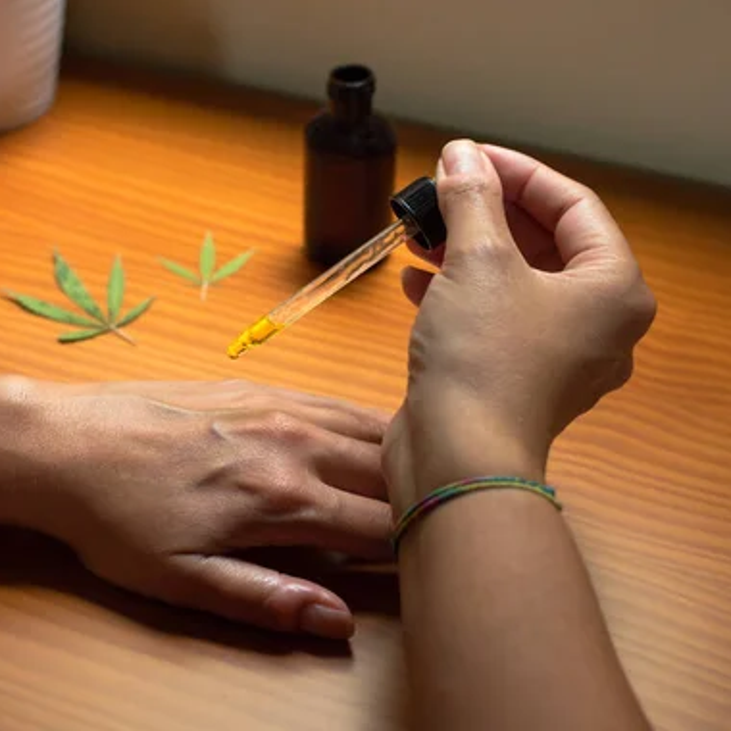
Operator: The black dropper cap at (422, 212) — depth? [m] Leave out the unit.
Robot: 0.572
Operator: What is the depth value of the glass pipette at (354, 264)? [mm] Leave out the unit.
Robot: 659
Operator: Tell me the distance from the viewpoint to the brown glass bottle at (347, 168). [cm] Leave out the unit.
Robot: 67.3
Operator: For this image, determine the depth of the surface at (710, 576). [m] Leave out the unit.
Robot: 0.567
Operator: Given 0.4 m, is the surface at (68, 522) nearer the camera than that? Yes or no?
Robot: No.
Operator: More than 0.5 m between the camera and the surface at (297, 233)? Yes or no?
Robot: Yes.
